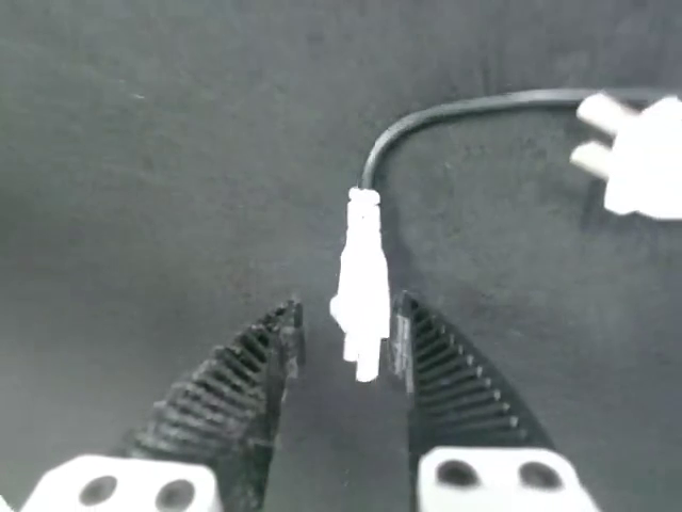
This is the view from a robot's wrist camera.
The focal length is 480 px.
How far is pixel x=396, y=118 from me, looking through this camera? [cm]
12.4 cm

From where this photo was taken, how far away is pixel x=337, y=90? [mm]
123 mm

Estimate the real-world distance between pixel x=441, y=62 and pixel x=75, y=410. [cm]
17.9 cm

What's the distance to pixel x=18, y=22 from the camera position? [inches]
4.9 in

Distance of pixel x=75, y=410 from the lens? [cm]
18.7 cm

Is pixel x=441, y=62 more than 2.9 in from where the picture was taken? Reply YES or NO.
YES

